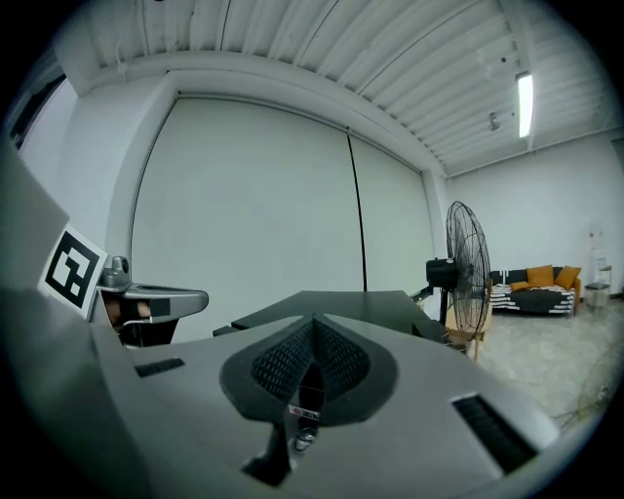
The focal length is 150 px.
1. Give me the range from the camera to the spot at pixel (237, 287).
I'd say 82.7 centimetres.
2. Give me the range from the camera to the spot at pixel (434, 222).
I'd say 210.3 centimetres.
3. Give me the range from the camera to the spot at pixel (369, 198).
I'd say 143.0 centimetres.
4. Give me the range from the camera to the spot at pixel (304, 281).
I'd say 102.3 centimetres.
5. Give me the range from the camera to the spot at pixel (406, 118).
I'd say 145.3 centimetres.
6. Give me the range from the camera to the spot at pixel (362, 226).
I'd say 132.3 centimetres.
